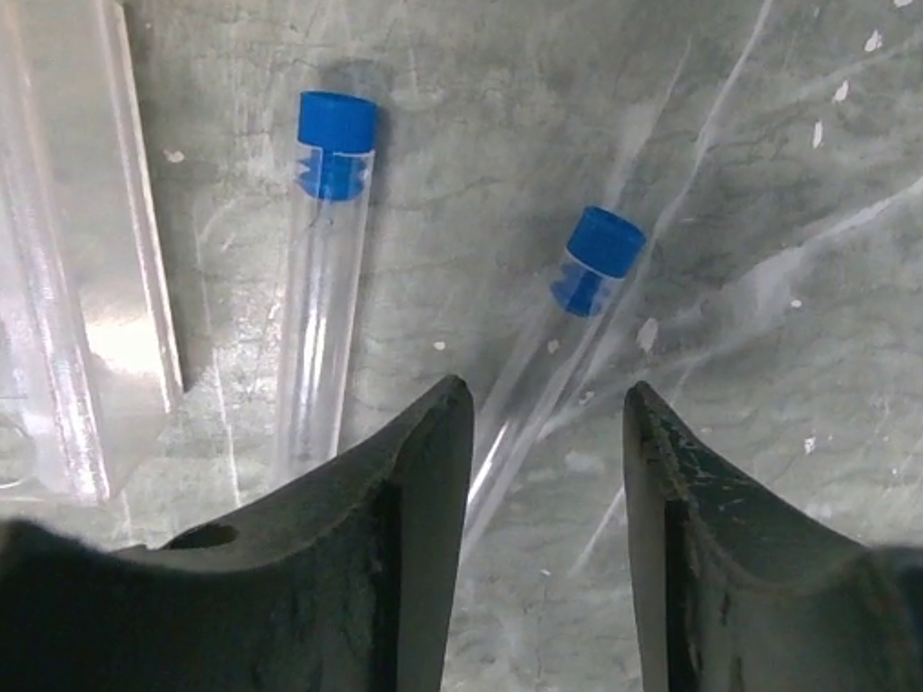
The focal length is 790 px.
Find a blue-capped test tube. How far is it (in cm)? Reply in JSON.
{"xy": [337, 122], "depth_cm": 12.9}
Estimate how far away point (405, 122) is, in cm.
14.2
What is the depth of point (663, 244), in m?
0.158
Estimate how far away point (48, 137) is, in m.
0.134
